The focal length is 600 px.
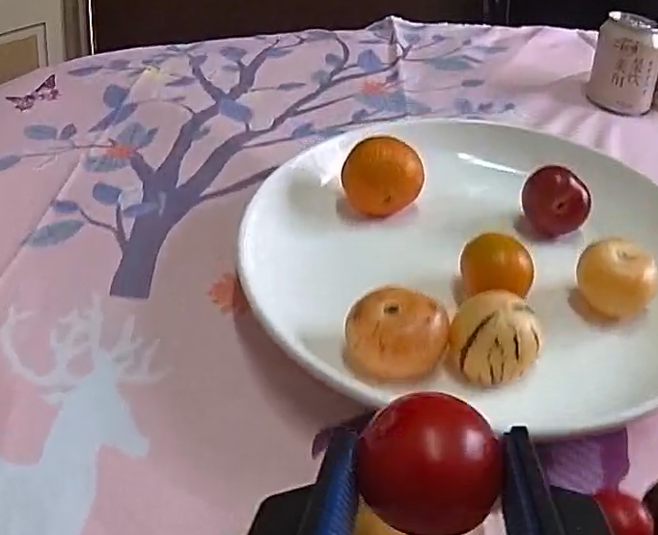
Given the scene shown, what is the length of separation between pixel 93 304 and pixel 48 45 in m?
0.990

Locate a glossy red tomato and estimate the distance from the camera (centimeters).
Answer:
(430, 478), 9.8 centimeters

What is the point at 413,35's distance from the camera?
0.646 meters

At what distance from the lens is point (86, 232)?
0.359m

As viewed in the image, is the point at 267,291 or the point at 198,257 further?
the point at 198,257

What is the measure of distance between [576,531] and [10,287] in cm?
33.1

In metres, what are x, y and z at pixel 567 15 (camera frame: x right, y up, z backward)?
(0.489, 0.548, -1.116)

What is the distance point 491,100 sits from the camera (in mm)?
505

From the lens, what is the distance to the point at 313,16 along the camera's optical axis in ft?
3.807

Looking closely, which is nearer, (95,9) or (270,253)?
(270,253)

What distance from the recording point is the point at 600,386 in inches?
9.65

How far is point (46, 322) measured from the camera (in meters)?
0.294

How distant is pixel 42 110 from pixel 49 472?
0.416m

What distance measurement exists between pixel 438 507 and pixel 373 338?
14.3 centimetres

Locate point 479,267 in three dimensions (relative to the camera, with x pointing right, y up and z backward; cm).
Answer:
(7.0, 0.0, -27.1)

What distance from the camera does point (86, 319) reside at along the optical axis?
0.974ft

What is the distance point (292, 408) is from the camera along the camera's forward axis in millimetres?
254

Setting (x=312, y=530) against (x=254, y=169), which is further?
(x=254, y=169)

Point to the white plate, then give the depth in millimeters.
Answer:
(282, 264), 299 millimeters
